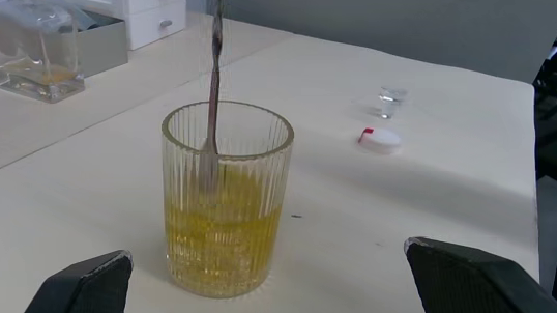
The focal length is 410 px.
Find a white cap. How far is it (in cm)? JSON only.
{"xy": [380, 140], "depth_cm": 39.9}
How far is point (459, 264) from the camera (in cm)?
7.9
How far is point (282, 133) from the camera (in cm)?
22.5
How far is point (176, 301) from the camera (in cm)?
23.8
